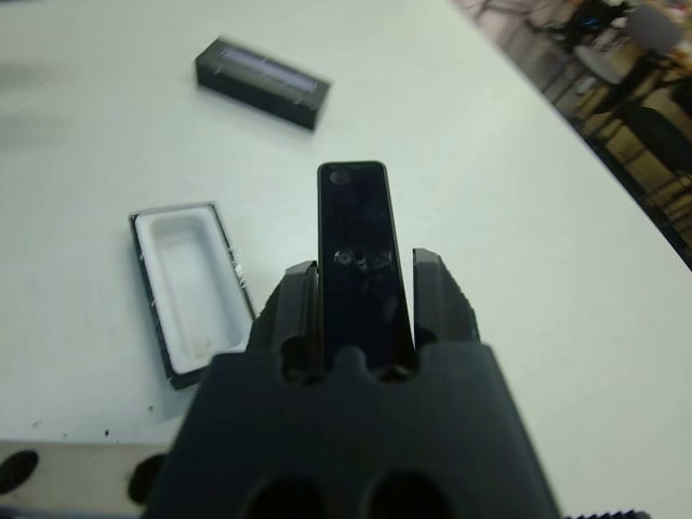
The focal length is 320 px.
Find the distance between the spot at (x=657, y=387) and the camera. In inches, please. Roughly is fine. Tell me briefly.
From the lens, the spot at (x=657, y=387) is about 11 inches away.

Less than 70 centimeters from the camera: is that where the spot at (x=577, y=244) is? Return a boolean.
true

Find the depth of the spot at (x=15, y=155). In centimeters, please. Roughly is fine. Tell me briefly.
The range from the camera to the spot at (x=15, y=155) is 21 centimeters.

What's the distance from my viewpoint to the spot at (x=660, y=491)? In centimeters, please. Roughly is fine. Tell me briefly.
The spot at (x=660, y=491) appears at a camera distance of 24 centimeters.

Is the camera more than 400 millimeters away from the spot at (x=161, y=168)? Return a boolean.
false

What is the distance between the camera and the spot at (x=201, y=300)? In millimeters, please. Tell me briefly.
Looking through the camera, the spot at (x=201, y=300) is about 194 millimeters away.

